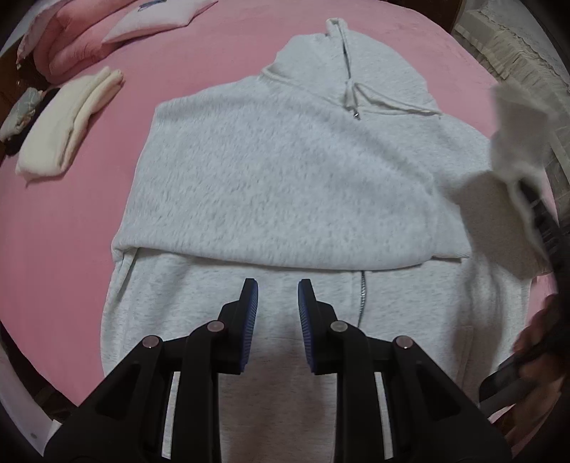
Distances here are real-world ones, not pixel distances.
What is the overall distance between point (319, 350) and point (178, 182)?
0.532 ft

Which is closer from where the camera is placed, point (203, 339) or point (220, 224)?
point (203, 339)

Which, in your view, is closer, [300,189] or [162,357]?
[162,357]

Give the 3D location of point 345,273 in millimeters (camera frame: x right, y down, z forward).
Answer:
(47, 31, 156)

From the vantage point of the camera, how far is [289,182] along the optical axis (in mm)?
163

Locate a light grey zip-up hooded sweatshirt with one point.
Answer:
[271,185]

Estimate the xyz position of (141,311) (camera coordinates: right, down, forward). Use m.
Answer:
(-0.114, 0.064, 0.142)

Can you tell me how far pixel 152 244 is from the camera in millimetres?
151

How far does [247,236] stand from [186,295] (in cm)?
6.8

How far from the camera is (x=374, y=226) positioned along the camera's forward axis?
0.157 meters

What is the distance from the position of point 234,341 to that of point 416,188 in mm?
183

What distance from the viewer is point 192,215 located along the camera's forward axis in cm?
15.7

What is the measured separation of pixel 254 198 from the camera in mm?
161

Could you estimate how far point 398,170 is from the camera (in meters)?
0.169

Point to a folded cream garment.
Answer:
[68, 125]

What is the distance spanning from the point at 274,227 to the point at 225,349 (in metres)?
0.098

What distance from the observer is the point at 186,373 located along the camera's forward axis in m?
0.054

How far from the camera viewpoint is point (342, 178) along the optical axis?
0.535 ft

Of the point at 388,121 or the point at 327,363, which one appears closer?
the point at 327,363
